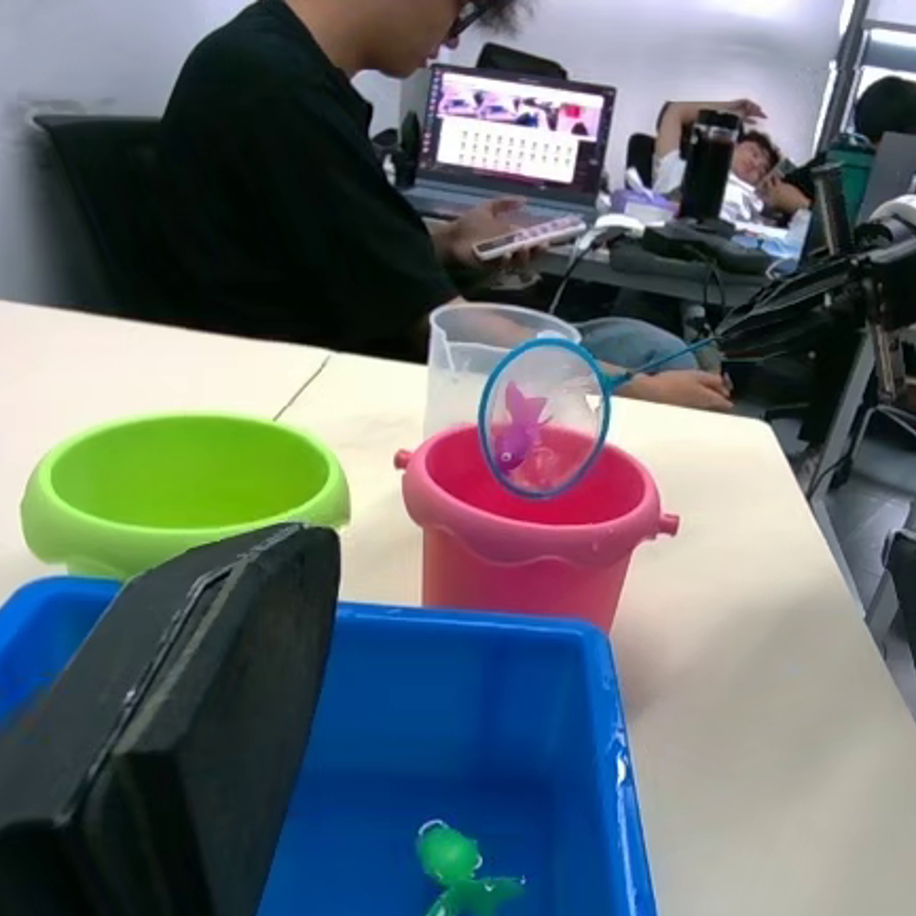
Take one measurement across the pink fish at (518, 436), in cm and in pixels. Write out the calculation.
Physical size ≈ 3.6 cm
Endpoints: (512, 470), (526, 397)
Apparent size = √((526 − 512)² + (470 − 397)²) = 74 px
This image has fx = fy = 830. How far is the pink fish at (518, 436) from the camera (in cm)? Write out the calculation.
Depth = focal length × physical size / apparent size = 830 × 3.6 / 74 = 40.4 cm
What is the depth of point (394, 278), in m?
0.923
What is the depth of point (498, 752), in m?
0.309
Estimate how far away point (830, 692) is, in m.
0.430
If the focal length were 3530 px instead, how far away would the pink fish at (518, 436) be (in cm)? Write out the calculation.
Depth = focal length × physical size / apparent size = 3530 × 3.6 / 74 = 171.7 cm
